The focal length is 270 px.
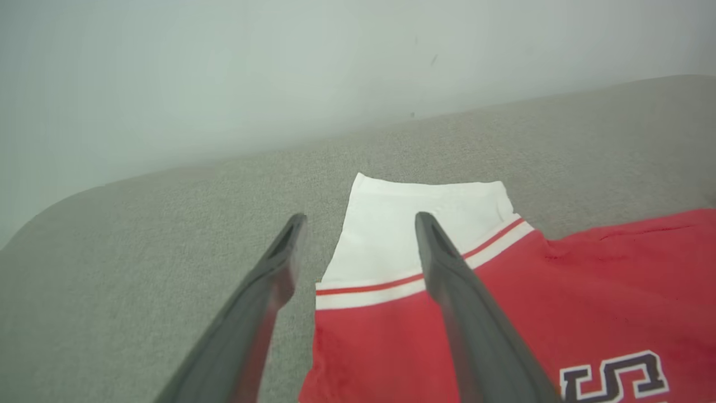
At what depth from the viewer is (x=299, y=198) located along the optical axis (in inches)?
10.13

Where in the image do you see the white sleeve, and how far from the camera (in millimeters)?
(386, 240), 221 millimeters

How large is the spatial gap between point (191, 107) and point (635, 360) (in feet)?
1.856

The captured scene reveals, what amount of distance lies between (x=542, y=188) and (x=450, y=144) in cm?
10.1

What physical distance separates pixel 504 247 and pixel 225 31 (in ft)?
1.384

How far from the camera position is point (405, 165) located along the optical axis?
0.278m

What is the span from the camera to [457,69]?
1.527 ft

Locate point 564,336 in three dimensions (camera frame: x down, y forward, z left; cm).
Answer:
(7.9, 16.8, -13.1)

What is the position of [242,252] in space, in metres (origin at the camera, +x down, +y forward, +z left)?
(0.033, 0.226, 0.098)

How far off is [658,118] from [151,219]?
588mm

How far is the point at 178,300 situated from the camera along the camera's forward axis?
0.673ft

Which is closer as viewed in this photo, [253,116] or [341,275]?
[341,275]

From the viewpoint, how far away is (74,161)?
428 mm

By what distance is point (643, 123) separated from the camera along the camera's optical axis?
301 mm

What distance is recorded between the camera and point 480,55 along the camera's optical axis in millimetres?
454

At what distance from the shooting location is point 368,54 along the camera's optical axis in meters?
0.416

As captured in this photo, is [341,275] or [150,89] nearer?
[341,275]

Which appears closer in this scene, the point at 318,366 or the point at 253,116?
the point at 318,366
